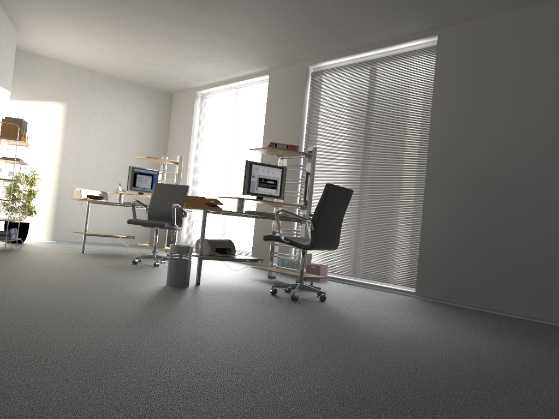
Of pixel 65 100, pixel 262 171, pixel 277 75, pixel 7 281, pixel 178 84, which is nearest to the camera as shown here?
pixel 7 281

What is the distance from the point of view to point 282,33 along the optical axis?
5.93 meters

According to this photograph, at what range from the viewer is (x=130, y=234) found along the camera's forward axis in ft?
29.4

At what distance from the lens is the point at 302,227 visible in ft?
17.8

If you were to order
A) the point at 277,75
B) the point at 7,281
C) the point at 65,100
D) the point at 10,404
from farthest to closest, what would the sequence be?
1. the point at 65,100
2. the point at 277,75
3. the point at 7,281
4. the point at 10,404

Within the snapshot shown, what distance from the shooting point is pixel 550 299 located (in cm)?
434

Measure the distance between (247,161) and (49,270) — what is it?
88.1 inches

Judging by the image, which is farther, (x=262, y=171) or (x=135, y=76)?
(x=135, y=76)

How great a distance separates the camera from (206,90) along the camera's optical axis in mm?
8705

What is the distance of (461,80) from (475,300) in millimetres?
2305

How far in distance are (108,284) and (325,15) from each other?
361 centimetres

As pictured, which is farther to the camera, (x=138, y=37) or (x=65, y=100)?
(x=65, y=100)

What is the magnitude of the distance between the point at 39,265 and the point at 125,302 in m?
2.01

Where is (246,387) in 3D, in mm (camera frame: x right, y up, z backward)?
(-129, -698, -1895)

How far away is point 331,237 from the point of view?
4.44 meters

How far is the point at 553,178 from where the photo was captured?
14.5ft

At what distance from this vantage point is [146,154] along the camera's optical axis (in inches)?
359

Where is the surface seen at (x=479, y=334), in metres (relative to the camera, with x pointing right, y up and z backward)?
(1.45, -0.90, -3.50)

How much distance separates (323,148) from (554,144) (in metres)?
2.88

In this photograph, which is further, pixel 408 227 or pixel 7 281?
pixel 408 227

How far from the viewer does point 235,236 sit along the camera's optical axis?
7951 millimetres

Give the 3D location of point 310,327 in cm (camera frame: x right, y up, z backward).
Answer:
(20, -77, -315)

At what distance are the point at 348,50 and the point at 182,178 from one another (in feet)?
13.3
